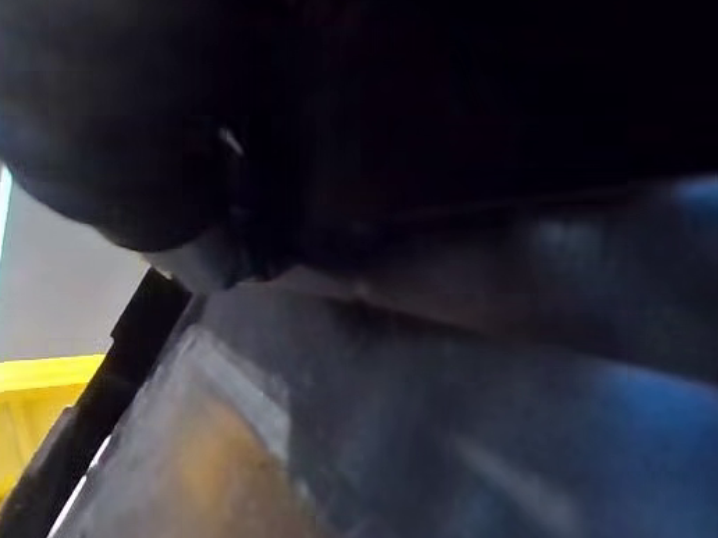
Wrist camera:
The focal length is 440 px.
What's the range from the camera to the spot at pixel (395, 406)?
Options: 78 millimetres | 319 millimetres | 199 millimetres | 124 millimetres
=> 78 millimetres
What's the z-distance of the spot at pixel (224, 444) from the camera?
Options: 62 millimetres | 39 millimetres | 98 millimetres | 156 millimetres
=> 98 millimetres
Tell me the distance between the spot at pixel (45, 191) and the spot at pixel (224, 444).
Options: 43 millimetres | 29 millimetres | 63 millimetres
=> 63 millimetres
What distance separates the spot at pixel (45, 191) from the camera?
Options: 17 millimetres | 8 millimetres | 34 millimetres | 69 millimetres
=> 69 millimetres
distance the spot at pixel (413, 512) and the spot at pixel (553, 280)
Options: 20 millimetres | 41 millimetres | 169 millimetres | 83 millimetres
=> 41 millimetres
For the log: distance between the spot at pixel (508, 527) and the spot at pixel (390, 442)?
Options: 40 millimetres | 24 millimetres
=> 24 millimetres
